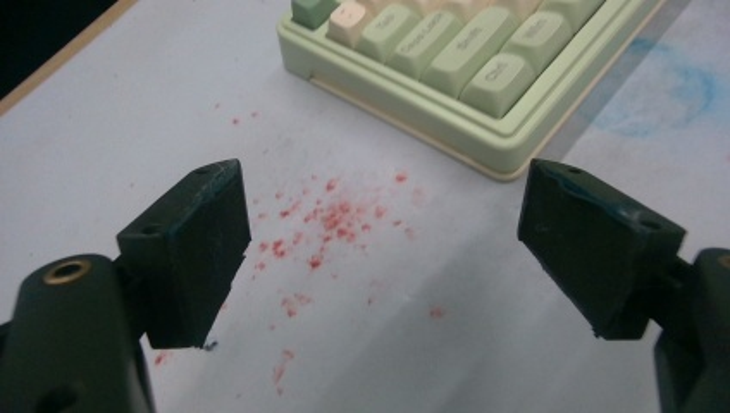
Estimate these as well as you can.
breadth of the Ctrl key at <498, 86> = 23 millimeters
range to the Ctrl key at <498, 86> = 128 millimeters
